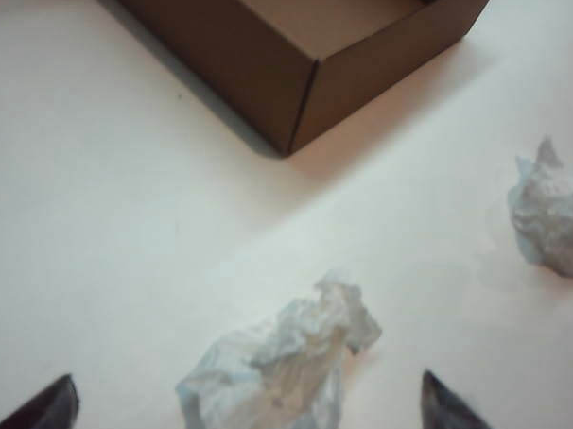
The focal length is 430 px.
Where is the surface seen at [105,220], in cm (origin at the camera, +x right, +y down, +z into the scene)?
(-8.0, 0.3, 19.0)

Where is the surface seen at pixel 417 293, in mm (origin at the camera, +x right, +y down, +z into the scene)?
(63, 38, 206)

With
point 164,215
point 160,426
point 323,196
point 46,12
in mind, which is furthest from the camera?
point 46,12

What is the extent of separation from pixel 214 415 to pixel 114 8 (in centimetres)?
23.7

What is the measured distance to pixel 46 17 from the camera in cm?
24.4

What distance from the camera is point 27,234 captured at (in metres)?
0.179

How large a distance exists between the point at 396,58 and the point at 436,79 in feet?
0.203

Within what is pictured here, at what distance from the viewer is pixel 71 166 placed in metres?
0.200

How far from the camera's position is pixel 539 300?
220 millimetres

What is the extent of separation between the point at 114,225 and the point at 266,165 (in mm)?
80

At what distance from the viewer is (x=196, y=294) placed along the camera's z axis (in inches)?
7.16

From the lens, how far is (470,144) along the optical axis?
0.890 feet

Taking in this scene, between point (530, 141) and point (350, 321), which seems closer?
point (350, 321)

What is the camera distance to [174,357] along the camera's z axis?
16.7cm

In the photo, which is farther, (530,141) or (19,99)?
(530,141)

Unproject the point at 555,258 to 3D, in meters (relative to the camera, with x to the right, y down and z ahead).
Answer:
(0.142, 0.023, 0.226)

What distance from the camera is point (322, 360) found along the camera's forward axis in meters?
0.151

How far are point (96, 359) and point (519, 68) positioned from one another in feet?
1.125

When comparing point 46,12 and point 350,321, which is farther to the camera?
point 46,12

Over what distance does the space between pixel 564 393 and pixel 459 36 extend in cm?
24.5

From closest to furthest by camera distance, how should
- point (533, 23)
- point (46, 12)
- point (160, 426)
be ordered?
1. point (160, 426)
2. point (46, 12)
3. point (533, 23)

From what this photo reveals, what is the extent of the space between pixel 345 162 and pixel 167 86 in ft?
0.350

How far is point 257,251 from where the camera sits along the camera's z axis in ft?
0.651
